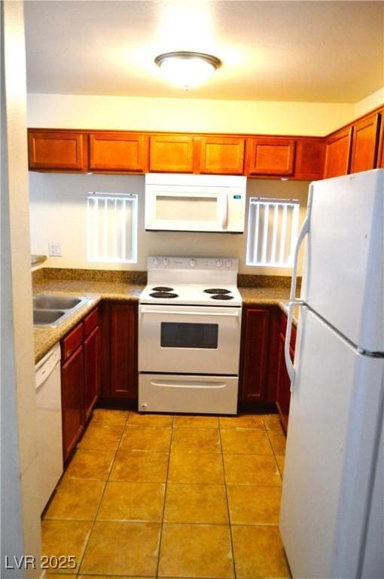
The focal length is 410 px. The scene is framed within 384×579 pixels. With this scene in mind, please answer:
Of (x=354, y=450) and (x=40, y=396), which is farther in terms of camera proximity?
(x=40, y=396)

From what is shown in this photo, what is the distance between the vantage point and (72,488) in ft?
7.47

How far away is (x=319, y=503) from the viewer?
140 centimetres

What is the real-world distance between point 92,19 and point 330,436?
2067 mm

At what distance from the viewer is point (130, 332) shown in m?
3.13

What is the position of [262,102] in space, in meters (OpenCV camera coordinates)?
(0.57, -1.52, 3.34)

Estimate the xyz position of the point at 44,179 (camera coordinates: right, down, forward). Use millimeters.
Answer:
(-1253, -934, 3475)

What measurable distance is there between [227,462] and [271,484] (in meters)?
0.32

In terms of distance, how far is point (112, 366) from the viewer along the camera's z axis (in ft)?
10.4

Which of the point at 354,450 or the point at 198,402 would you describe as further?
the point at 198,402

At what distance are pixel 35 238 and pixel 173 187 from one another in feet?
4.39

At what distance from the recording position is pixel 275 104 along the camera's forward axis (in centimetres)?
335

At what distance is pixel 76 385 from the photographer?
2508 millimetres

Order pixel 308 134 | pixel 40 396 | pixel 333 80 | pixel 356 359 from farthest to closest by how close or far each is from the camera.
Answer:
pixel 308 134 → pixel 333 80 → pixel 40 396 → pixel 356 359

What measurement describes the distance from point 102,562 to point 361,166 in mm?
2457

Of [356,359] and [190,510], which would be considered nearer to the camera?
[356,359]

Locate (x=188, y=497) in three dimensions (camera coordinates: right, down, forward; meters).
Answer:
(-0.02, 1.14, 2.24)

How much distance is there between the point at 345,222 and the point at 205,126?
242 centimetres

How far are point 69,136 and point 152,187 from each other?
740mm

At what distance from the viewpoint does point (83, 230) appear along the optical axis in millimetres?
3562

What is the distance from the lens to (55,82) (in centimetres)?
301

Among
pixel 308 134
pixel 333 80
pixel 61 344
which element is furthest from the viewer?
pixel 308 134

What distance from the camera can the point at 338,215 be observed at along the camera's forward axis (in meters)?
1.34
